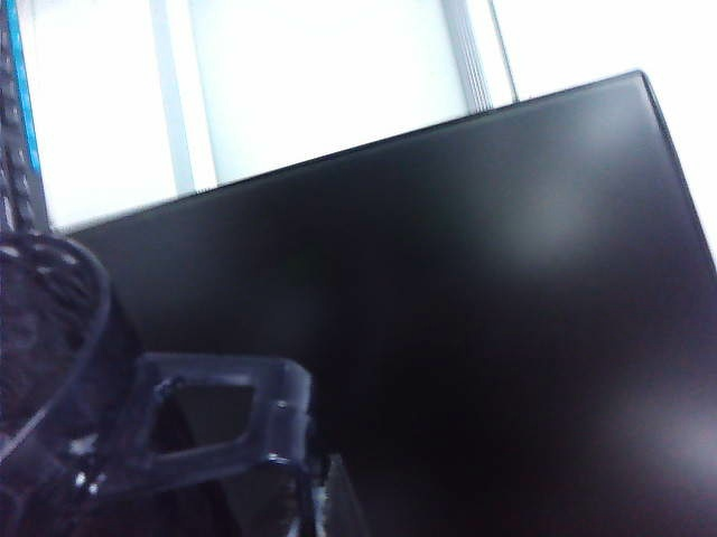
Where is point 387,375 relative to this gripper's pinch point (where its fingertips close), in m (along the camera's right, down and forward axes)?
(0.019, 0.011, 0.130)

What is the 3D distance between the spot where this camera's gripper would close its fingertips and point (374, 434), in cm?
13.3

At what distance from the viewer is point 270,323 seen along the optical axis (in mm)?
241

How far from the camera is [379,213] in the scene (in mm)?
237

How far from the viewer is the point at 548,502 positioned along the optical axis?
0.671ft

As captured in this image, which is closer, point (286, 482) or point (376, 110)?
point (286, 482)

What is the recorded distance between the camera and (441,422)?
217mm

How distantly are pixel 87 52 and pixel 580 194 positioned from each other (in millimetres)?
489

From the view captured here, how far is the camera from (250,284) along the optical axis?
0.246 metres

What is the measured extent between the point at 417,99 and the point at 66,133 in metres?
0.325

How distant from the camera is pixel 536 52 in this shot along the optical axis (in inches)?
16.61

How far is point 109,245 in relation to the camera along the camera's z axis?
267 mm

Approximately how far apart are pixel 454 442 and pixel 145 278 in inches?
6.70

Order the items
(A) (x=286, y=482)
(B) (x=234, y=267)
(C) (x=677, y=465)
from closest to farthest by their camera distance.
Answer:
(A) (x=286, y=482) < (C) (x=677, y=465) < (B) (x=234, y=267)

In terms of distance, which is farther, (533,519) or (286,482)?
(533,519)

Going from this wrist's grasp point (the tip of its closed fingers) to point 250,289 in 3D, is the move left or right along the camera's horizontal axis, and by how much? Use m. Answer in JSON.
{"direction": "left", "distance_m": 0.046}

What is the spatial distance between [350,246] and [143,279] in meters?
0.109

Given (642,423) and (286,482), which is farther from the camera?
(642,423)

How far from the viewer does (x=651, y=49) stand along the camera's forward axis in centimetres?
40.1

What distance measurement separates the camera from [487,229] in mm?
225

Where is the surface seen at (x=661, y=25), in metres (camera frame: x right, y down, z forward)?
(0.235, -0.192, 0.404)

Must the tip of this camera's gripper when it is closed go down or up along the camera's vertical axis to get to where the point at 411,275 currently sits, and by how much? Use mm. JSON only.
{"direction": "up", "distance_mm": 33}

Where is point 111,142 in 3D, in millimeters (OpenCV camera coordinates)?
(-238, -117, 482)

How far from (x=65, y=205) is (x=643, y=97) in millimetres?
440

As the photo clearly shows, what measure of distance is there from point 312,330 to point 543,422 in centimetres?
10.7

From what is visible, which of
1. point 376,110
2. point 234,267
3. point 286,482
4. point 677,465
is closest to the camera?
point 286,482

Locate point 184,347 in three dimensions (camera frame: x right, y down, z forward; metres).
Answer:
(-0.088, 0.039, 0.250)
